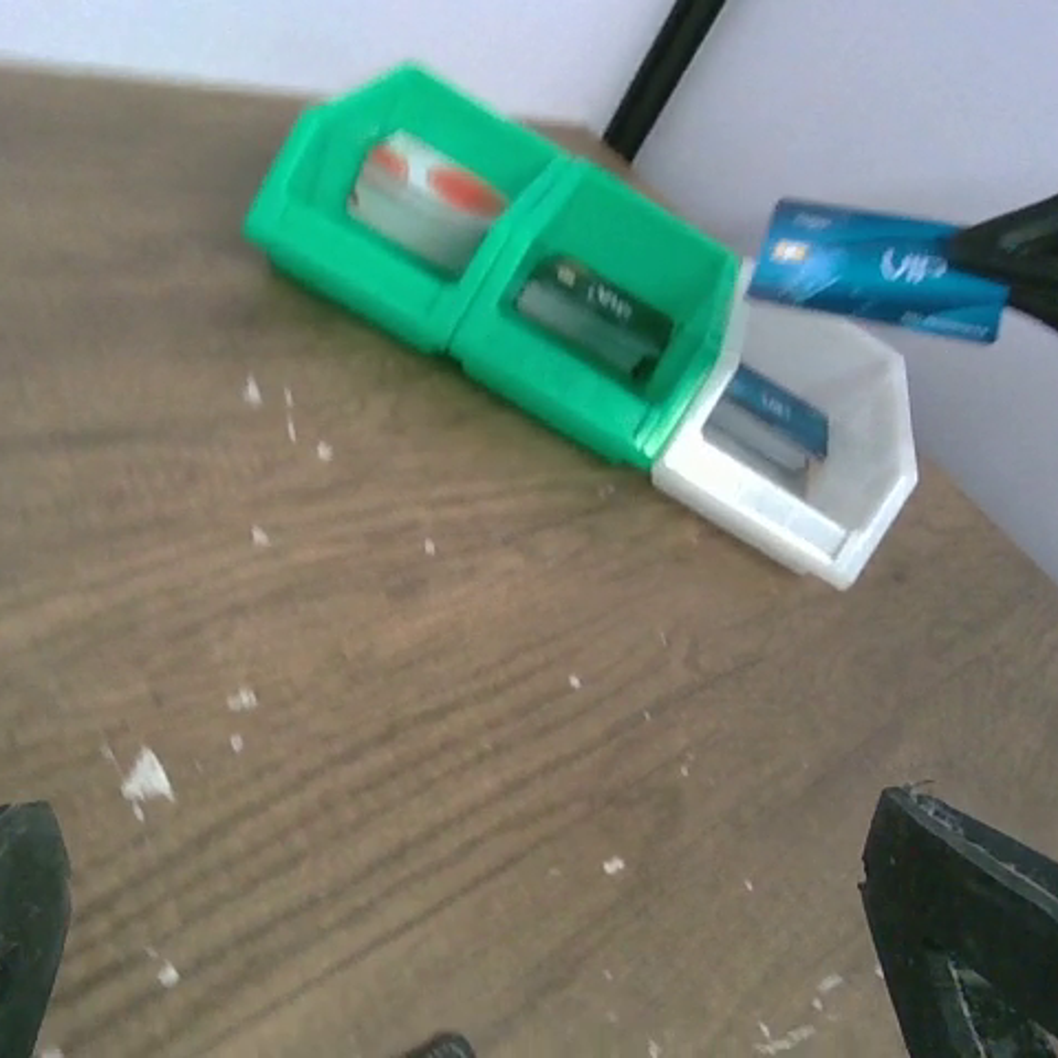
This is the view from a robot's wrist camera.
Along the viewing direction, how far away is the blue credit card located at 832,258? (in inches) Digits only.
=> 12.4
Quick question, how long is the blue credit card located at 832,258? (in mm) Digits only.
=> 84
